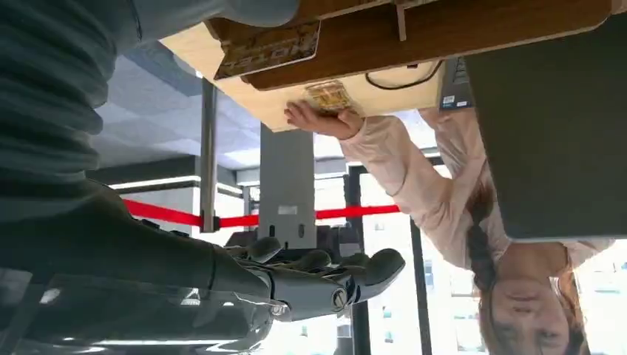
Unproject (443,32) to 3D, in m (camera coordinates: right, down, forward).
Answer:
(0.069, -0.079, 0.170)

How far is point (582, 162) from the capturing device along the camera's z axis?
0.676 ft

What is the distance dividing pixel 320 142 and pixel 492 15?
8.718 ft

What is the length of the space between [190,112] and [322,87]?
6.149 ft

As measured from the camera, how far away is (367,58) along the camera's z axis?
0.590 ft

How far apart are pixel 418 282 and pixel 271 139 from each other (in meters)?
2.361

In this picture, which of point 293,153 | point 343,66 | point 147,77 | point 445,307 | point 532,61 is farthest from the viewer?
point 445,307

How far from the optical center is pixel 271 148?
114.0cm

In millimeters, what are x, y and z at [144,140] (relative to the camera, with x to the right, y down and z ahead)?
(-1356, -312, 2539)

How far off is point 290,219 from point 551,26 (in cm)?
96.0

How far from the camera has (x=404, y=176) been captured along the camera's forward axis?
0.672 meters

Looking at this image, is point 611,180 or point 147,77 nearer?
point 611,180

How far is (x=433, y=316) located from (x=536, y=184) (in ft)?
9.868

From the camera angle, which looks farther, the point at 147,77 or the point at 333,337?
the point at 333,337

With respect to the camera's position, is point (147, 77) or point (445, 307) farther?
point (445, 307)

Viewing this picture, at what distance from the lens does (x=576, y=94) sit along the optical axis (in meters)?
0.231

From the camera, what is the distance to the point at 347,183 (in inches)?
131.83

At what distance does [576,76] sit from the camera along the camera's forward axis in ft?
0.783

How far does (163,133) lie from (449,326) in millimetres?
2845

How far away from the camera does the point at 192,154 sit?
2.920m

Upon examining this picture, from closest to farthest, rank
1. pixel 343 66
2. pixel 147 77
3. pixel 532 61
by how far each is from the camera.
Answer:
1. pixel 343 66
2. pixel 532 61
3. pixel 147 77

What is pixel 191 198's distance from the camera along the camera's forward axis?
284.1cm

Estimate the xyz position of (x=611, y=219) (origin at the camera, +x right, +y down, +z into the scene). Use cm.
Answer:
(17.4, 2.3, 18.6)
